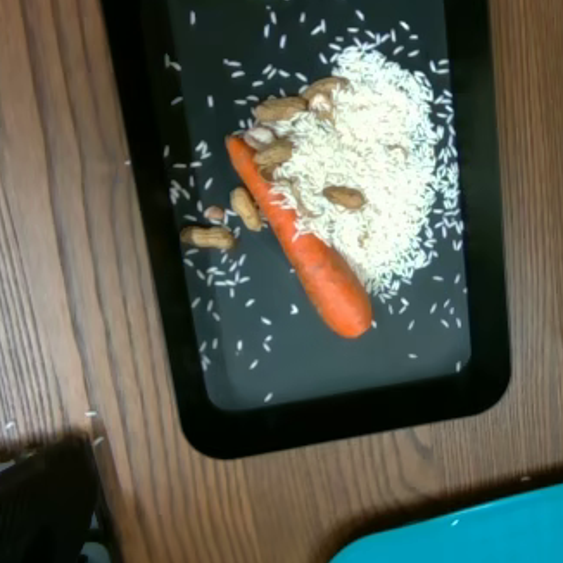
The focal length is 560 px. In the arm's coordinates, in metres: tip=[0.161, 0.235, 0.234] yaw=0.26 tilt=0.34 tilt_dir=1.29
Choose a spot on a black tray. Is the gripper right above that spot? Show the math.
Black tray: at (332, 387)
Spot straight below the gripper: (287, 266)
Gap right in the image ~ 0.027 m
Gap up in the image ~ -0.077 m
Image right, in the arm's axes = (cos(yaw), sin(yaw)) = (cos(0.26), sin(0.26)) = (0.966, 0.257)
Image up, in the arm's axes = (-sin(yaw), cos(yaw)) = (-0.257, 0.966)
Move = gap right * image right + gap up * image up = 0.027 * (0.966, 0.257) + (-0.077) * (-0.257, 0.966) = (0.046, -0.067) m
New position = tip + move = (0.161, 0.235) + (0.046, -0.067) = (0.207, 0.168) m
Length of the move = sqrt(0.046**2 + (-0.067)**2) = 0.081 m
Lined up (within 0.02 m)? 0.081 >= 0.02, so no
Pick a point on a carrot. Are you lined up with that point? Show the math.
Carrot: at (335, 292)
Spot straight below the gripper: (287, 266)
Gap right in the image ~ 0.026 m
Gap up in the image ~ -0.012 m
Image right, in the arm's axes = (cos(yaw), sin(yaw)) = (cos(0.26), sin(0.26)) = (0.966, 0.257)
Image up, in the arm's axes = (-sin(yaw), cos(yaw)) = (-0.257, 0.966)
Move = gap right * image right + gap up * image up = 0.026 * (0.966, 0.257) + (-0.012) * (-0.257, 0.966) = (0.028, -0.005) m
New position = tip + move = (0.161, 0.235) + (0.028, -0.005) = (0.189, 0.230) m
Length of the move = sqrt(0.028**2 + (-0.005)**2) = 0.028 m
Lined up (within 0.02 m)? 0.028 >= 0.02, so no
